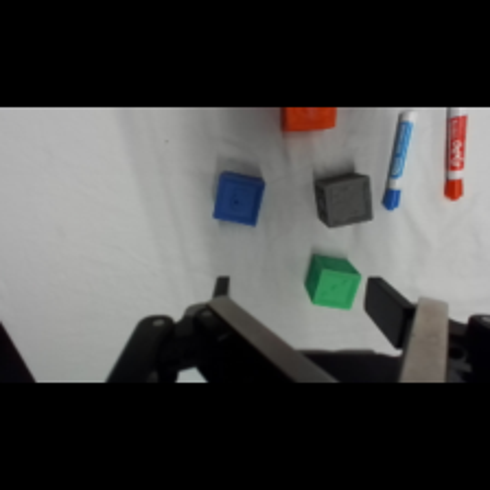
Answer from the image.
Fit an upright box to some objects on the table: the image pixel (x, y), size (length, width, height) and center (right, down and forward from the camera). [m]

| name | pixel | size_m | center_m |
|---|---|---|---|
| gray cube | [344, 200] | [0.060, 0.059, 0.049] | [0.123, -0.061, 0.346] |
| green cube | [331, 283] | [0.062, 0.061, 0.049] | [0.123, 0.050, 0.383] |

